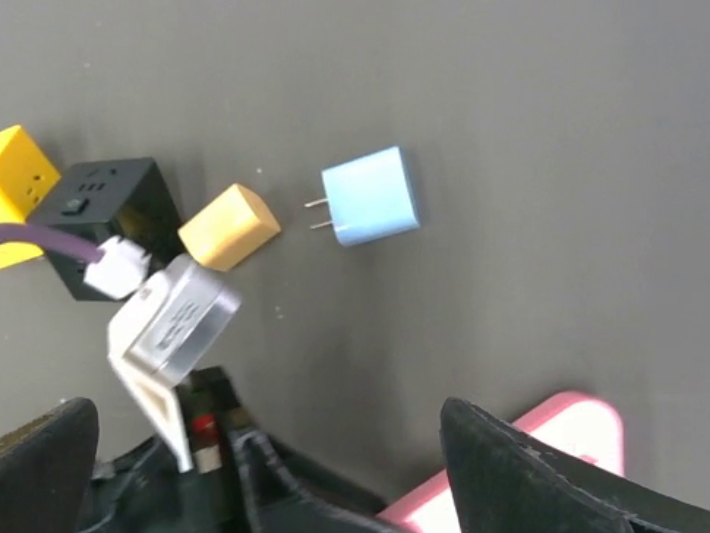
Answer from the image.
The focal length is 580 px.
spatial distance the light blue plug @ (368,194) to the yellow cube socket @ (234,224) - 3 in
estimated 3D distance, the black cube socket @ (101,201) to the white plug @ (117,274) - 3 in
farther from viewpoint the light blue plug @ (368,194) vs the white plug @ (117,274) - the light blue plug
